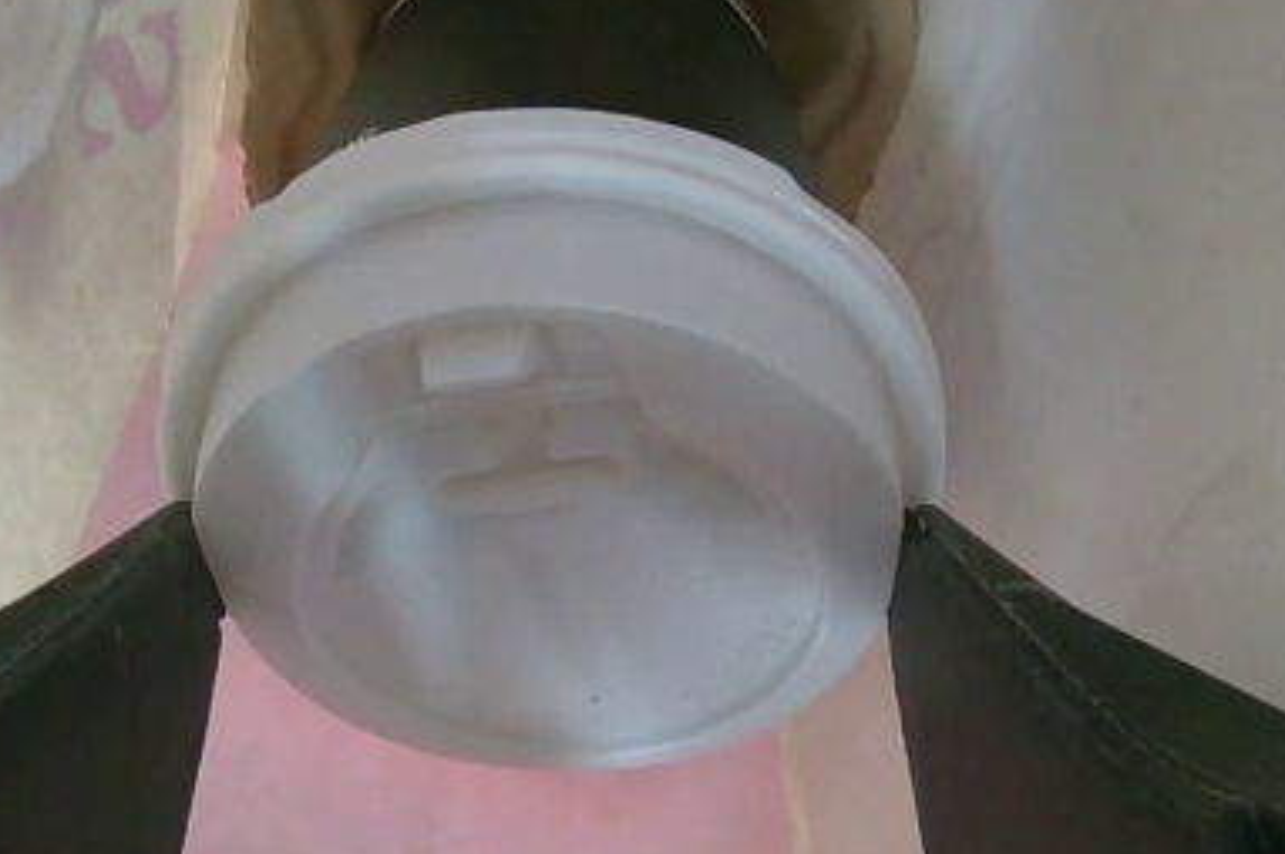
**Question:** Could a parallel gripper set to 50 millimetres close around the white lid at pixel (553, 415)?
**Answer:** No.

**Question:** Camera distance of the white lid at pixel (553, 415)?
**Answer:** 0.130 metres.

